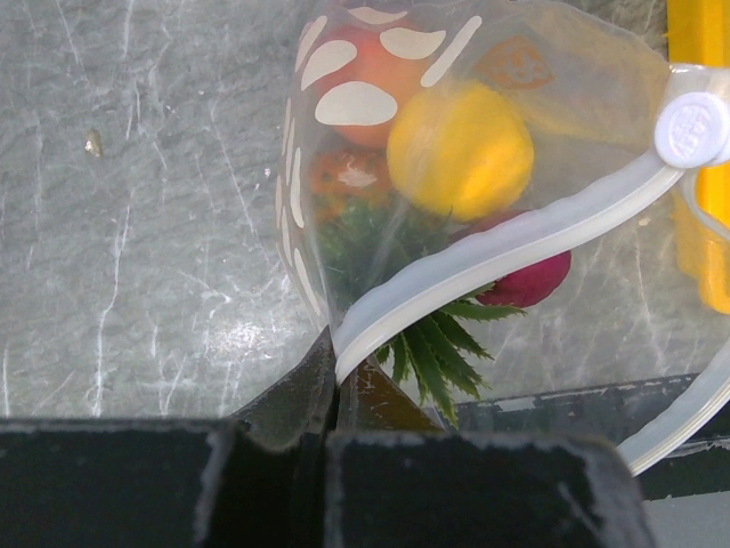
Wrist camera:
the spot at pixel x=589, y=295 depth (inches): 15.3
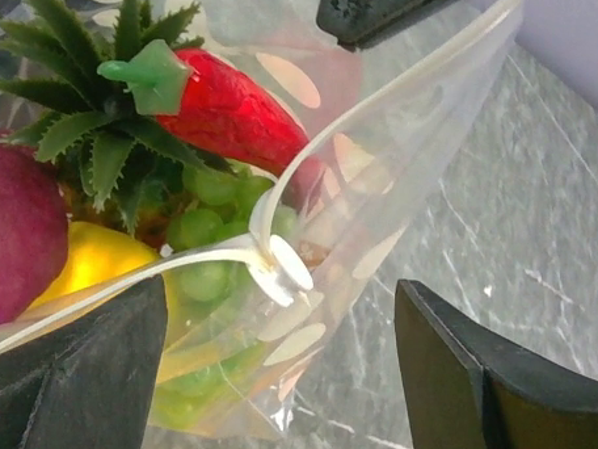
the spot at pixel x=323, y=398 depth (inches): 18.5
